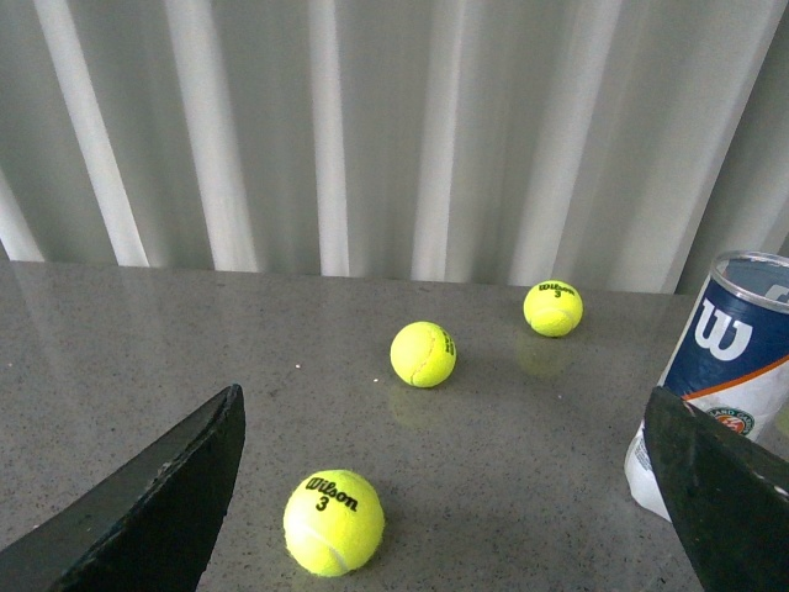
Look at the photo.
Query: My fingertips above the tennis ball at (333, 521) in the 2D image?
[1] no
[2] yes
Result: [2]
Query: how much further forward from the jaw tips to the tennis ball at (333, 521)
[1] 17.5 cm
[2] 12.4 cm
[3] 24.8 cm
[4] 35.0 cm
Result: [2]
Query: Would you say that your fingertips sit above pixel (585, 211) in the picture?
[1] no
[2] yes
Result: [1]
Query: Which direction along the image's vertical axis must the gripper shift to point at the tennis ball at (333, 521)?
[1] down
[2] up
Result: [1]
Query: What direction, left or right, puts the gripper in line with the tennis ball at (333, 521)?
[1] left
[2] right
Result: [1]
